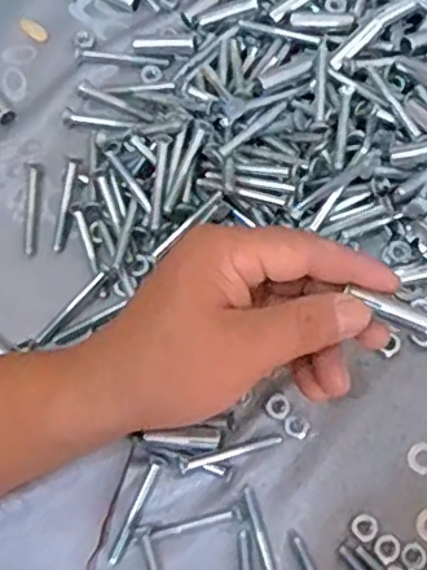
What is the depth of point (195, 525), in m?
0.36
